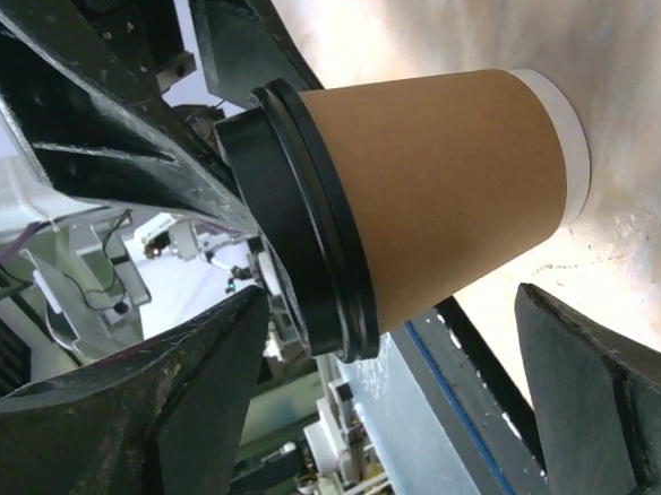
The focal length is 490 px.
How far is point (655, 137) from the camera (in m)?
0.132
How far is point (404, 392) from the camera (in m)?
0.478
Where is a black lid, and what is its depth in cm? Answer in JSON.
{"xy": [272, 144], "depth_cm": 11.9}
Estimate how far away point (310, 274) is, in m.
0.119
